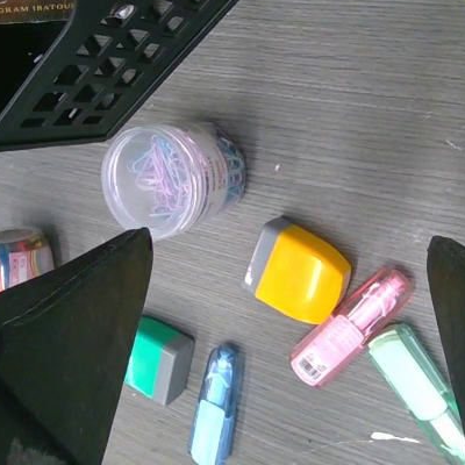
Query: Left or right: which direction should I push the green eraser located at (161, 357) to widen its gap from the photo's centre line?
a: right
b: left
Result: b
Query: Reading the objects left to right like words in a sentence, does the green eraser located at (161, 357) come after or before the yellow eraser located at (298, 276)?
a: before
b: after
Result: a
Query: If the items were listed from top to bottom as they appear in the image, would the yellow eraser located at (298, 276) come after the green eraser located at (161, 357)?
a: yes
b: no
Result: b
